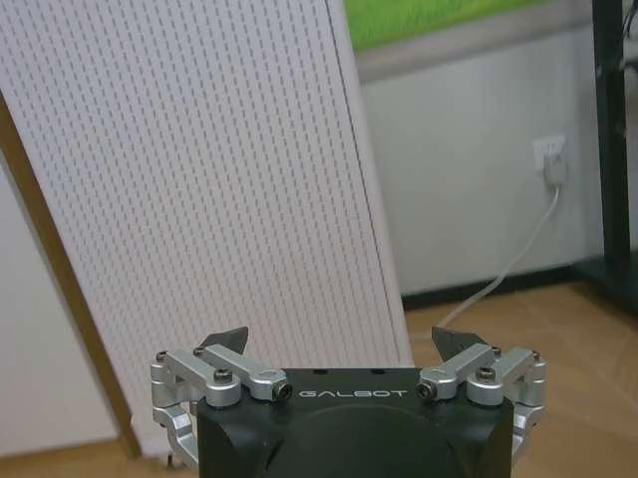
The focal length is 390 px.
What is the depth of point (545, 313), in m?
1.05
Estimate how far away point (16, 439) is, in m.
0.85
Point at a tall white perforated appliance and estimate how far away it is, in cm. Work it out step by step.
Pixel: (200, 199)
Edges: (56, 227), (374, 165)
Size in the image = √((374 - 56)² + (227 - 165)²) = 324 px
Physical size ≈ 54.1 cm
Distance = focal length × physical size / size in the image = 390 × 54.1 / 324 = 65.1 cm
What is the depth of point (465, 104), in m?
1.06
